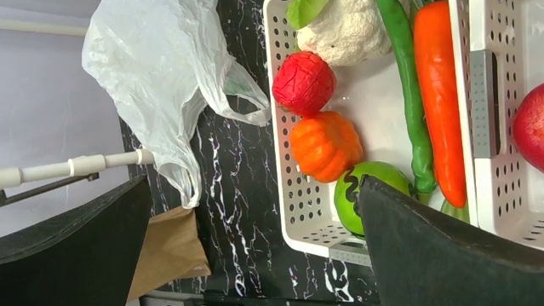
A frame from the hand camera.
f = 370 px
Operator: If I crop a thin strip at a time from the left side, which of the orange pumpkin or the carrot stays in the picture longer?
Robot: the carrot
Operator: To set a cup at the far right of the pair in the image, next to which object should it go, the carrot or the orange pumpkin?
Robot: the carrot
